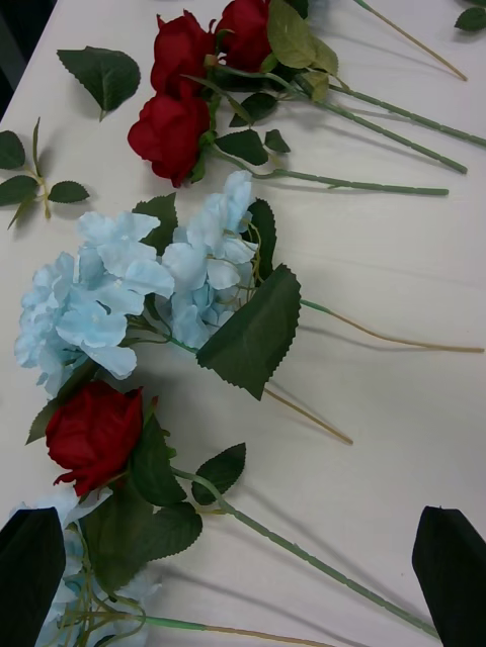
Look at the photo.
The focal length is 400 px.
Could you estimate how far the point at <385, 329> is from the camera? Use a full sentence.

The point at <385, 329> is at a depth of 0.357 m.

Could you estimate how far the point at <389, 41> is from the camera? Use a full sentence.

The point at <389, 41> is at a depth of 0.449 m.

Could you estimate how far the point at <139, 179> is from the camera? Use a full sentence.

The point at <139, 179> is at a depth of 0.419 m.

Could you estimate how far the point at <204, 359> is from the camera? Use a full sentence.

The point at <204, 359> is at a depth of 0.266 m.

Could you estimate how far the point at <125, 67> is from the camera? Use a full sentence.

The point at <125, 67> is at a depth of 0.454 m.

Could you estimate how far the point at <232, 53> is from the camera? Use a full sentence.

The point at <232, 53> is at a depth of 0.407 m.

